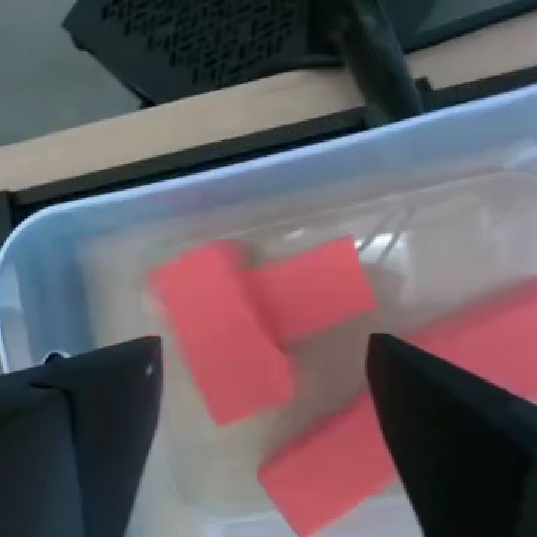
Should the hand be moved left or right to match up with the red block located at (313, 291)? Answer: right
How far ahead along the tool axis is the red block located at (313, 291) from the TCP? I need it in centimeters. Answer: 7.3
